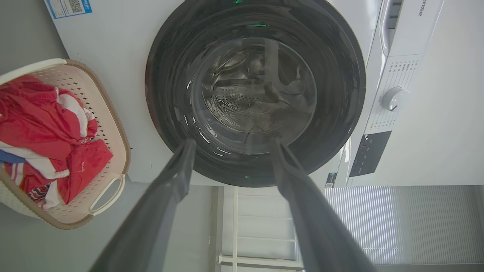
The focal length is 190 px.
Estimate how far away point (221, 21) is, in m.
0.351
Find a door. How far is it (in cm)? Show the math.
Location: (340, 83)
Opposite edges: (146, 93), (364, 93)
Size in pixels = 364 - 146 = 218 px
Actual size ≈ 48.0 cm
Distance from the camera = focal length × actual size / size in pixels = 190 × 48.0 / 218 = 41.8 cm
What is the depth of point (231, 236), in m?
1.993
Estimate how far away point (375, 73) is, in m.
0.396
